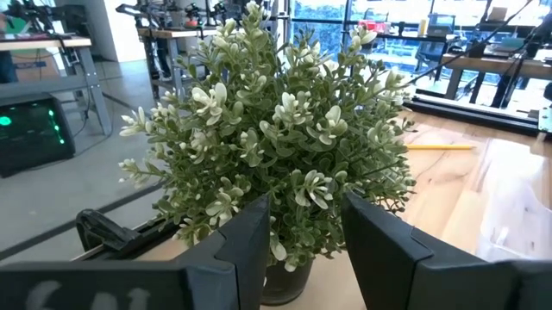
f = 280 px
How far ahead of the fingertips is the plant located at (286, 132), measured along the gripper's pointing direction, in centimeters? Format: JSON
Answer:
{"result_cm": 4.2}
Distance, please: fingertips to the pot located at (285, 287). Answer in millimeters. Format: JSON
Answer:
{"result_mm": 153}
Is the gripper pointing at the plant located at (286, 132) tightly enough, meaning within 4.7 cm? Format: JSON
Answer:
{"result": true}
